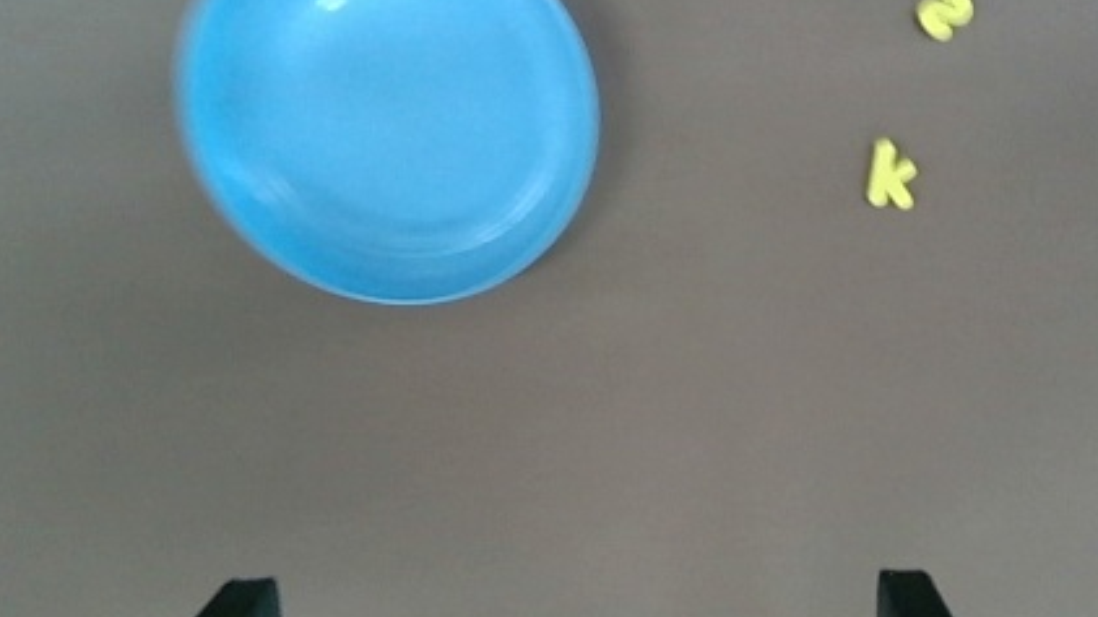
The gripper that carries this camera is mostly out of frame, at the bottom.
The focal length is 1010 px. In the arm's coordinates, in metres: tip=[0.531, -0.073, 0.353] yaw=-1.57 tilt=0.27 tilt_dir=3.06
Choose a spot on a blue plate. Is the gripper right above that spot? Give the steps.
Blue plate: at (388, 102)
Spot straight below the gripper: (641, 79)
Error right in the picture ≈ -0.126 m
Error up in the picture ≈ -0.008 m
Picture right, in the arm's axes = (cos(yaw), sin(yaw)) = (cos(-1.57), sin(-1.57)) = (0.001, -1.000)
Picture up, in the arm's axes = (-sin(yaw), cos(yaw)) = (1.000, 0.001)
Move = error right · picture right + error up · picture up = -0.126 · (0.001, -1.000) + (-0.008) · (1.000, 0.001) = (-0.008, 0.126) m
Target = tip + move = (0.531, -0.073) + (-0.008, 0.126) = (0.523, 0.053) m
Length of the move = √((-0.008)² + 0.126²) = 0.126 m
Lined up (within 0.02 m)? 0.126 ≥ 0.02, so no
